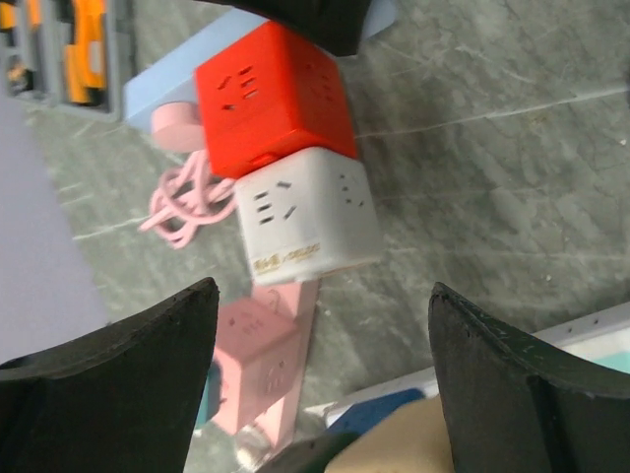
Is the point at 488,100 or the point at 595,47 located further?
the point at 488,100

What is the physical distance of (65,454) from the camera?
0.070 m

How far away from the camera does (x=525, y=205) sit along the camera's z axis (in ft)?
0.725

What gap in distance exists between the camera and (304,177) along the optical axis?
0.199 m

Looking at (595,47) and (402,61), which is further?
(402,61)

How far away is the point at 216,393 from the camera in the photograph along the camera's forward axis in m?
0.271

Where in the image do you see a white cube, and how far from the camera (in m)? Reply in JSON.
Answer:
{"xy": [308, 222], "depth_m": 0.198}

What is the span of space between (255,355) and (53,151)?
42.5 centimetres

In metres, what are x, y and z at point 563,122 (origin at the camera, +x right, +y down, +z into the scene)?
(0.123, -0.056, 0.202)

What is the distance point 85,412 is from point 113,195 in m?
0.448

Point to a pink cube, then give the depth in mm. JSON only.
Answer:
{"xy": [253, 366], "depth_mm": 280}

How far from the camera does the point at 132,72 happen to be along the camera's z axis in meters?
0.400

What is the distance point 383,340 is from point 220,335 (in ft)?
0.369

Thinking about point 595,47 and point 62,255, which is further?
point 62,255

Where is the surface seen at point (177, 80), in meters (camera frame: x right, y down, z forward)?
(-0.075, -0.086, 0.239)

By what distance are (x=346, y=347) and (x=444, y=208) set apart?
13.2 centimetres

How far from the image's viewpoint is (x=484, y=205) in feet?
0.768

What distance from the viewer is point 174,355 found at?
111 millimetres

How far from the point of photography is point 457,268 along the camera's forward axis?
25.2cm
